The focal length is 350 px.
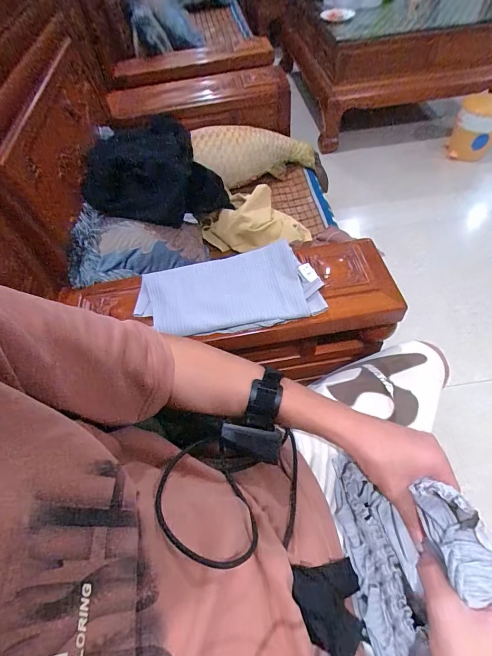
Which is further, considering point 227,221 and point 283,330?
point 227,221

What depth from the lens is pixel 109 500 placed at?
0.26 m

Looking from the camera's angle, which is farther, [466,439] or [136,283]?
[466,439]

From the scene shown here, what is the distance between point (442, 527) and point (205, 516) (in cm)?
23.9

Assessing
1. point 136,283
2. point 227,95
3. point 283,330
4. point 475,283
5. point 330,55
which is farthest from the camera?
point 330,55

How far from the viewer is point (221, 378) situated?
39.5cm

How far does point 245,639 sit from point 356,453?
0.639 ft

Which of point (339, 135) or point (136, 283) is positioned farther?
point (339, 135)

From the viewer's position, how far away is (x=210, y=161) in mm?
1029

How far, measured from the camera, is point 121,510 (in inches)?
10.48

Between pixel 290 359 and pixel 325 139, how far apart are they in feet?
5.66

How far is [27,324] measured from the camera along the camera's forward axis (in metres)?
0.25

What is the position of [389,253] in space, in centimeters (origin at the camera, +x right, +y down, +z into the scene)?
(61.8, -32.2, 149.8)

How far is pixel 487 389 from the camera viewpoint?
1.09 m

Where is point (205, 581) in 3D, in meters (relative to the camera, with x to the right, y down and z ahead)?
(-0.033, 0.207, 0.284)

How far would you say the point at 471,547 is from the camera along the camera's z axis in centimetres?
31.7

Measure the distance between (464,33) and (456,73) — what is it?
0.16 meters

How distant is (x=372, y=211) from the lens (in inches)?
68.21

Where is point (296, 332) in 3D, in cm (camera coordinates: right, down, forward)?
(7.8, 0.7, 53.8)

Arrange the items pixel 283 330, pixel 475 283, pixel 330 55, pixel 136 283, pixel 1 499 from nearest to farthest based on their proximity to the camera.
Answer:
pixel 1 499, pixel 283 330, pixel 136 283, pixel 475 283, pixel 330 55

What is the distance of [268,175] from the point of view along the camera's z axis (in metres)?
1.08

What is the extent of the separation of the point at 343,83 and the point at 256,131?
109.8 centimetres

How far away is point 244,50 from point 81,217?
3.097ft
